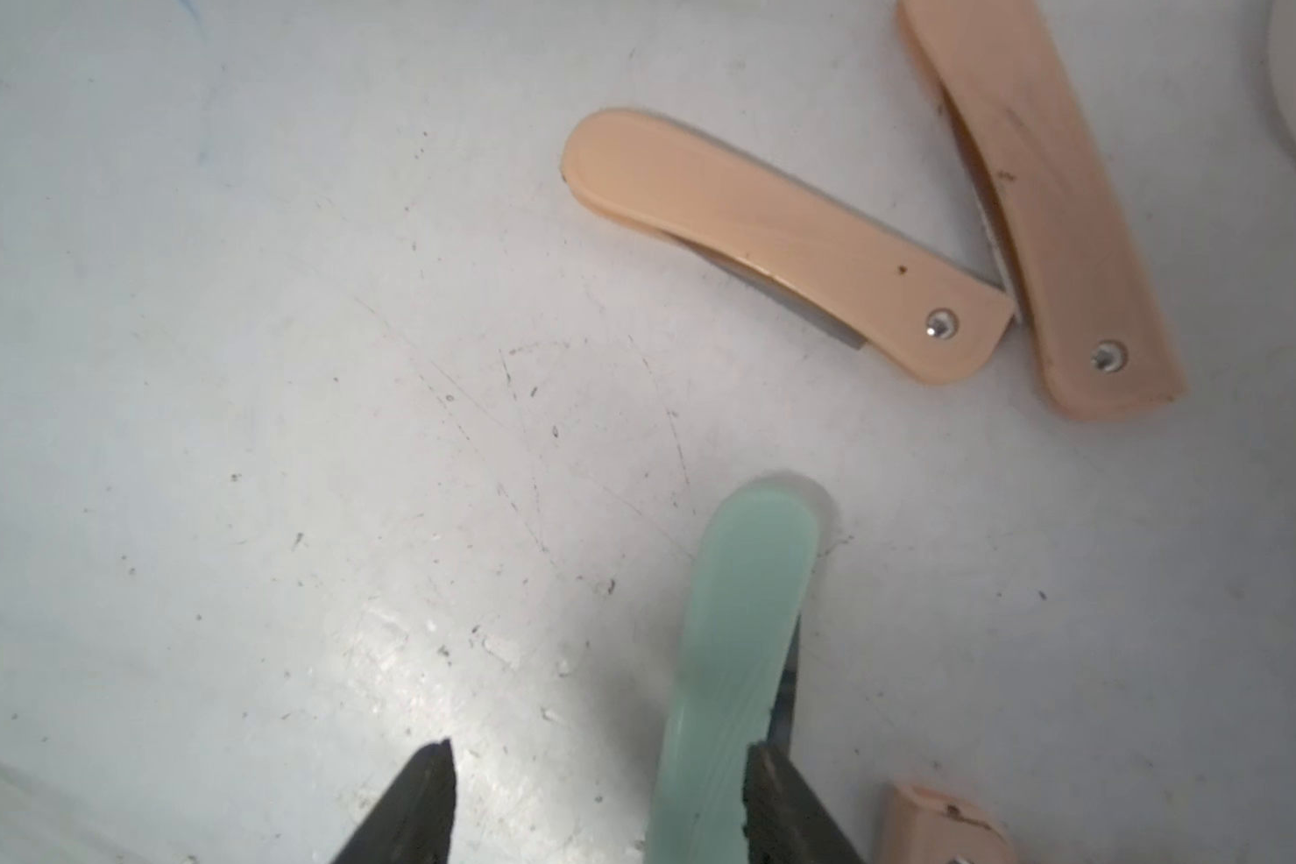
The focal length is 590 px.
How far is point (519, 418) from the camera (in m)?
0.139
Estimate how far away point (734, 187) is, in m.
0.128
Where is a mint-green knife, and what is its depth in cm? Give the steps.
Position in the image: (757, 551)
Edge pixels: (668, 717), (767, 734)
Size in the image = √((767 − 668)² + (734 − 717)²) = 100 px
Actual size ≈ 2.0 cm
Depth = focal length × actual size ÷ size in the image = 590 × 2.0 ÷ 100 = 11.8 cm
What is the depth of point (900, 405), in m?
0.126
